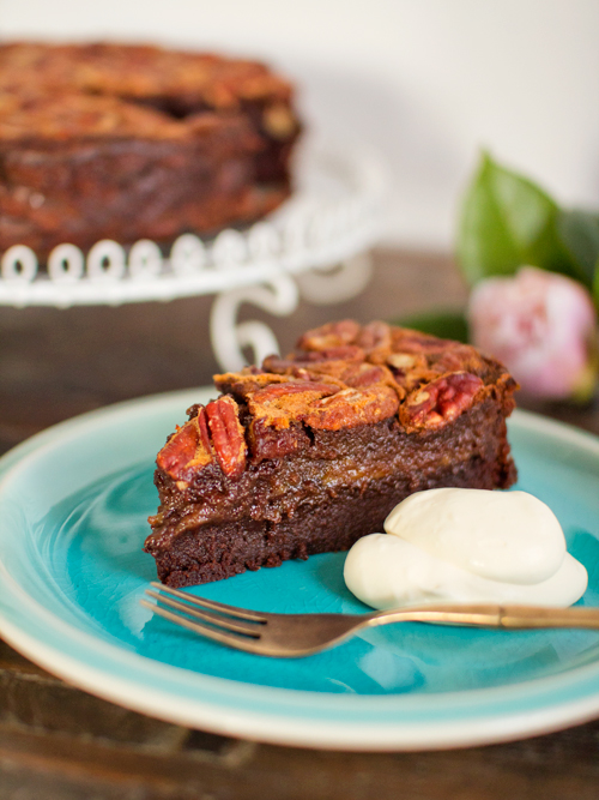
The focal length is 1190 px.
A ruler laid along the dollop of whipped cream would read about 2.3 inches.
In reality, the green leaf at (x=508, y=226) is 1.7 inches wide.
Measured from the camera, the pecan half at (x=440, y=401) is 13.1 inches away.
